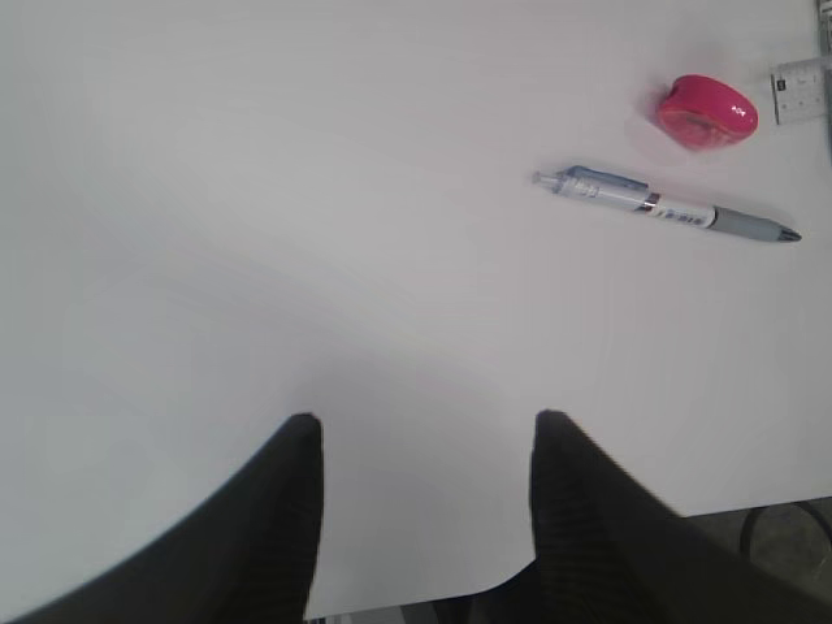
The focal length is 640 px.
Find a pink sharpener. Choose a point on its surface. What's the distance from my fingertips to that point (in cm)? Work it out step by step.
Where the fingertips would meet: pixel (428, 459), depth ≈ 12.0 cm
Pink sharpener: pixel (703, 113), depth ≈ 29.2 cm
Ahead = object depth − fingertip depth = 29.2 − 12.0 = 17.2 cm
Right of the fingertips ≈ 12.8 cm
Down from the fingertips ≈ -11.2 cm
Straight-line distance = √(ahead² + right² + down²) = √(17.2² + 12.8² + (-11.2)²) = 24.2 cm
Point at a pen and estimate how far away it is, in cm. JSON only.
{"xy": [579, 182], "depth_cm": 30.4}
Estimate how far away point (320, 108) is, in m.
0.285
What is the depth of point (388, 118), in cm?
29.2
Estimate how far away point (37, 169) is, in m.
0.264
